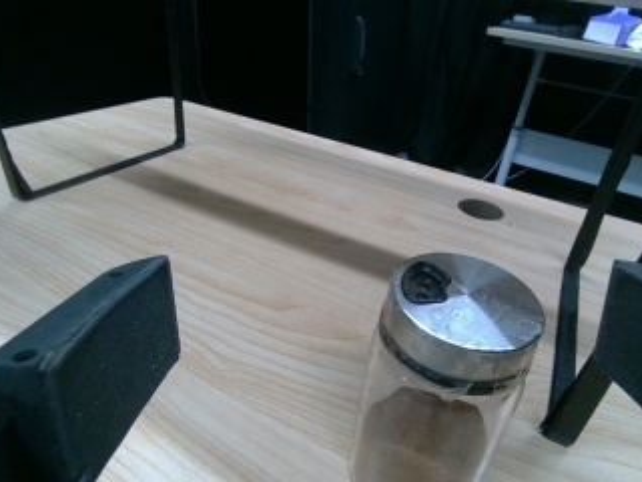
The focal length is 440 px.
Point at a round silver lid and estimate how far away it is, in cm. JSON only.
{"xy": [464, 316], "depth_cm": 14.3}
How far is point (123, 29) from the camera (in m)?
1.279
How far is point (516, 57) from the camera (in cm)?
185.4
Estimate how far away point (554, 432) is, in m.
0.225
